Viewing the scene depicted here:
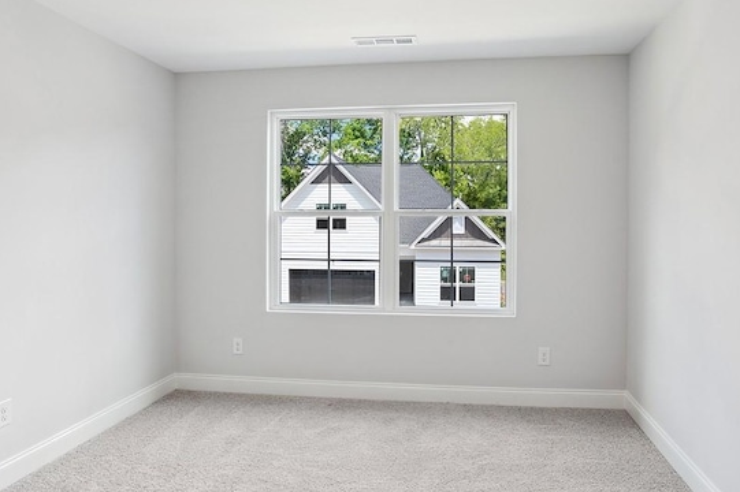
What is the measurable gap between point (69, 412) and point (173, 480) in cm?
86

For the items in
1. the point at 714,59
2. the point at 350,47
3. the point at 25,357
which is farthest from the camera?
the point at 350,47

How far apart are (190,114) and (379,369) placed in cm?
236

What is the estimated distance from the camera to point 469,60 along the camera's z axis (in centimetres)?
393

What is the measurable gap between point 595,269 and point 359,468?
6.77ft

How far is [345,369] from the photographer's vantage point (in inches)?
164

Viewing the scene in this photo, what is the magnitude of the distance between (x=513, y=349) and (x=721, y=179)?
6.24 ft

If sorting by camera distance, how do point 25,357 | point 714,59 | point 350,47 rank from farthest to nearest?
point 350,47 → point 25,357 → point 714,59

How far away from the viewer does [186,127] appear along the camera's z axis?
4.28 meters

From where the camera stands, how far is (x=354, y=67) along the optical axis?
13.4ft

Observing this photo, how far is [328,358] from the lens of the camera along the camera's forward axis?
4.18 metres

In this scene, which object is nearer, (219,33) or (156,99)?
(219,33)

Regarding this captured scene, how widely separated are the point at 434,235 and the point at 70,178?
7.68 ft

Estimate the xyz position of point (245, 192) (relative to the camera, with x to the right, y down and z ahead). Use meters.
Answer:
(-0.92, -0.40, 4.23)

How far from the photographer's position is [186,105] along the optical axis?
4280 mm

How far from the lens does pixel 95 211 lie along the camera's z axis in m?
3.41

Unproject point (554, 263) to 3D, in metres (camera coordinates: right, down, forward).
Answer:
(1.27, 0.12, 3.88)

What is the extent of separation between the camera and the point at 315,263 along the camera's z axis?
427 centimetres

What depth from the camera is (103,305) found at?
139 inches

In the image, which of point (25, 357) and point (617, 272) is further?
point (617, 272)

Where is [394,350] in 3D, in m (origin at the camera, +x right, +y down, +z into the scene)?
(0.18, 0.75, 4.09)

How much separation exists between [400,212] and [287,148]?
0.99 metres
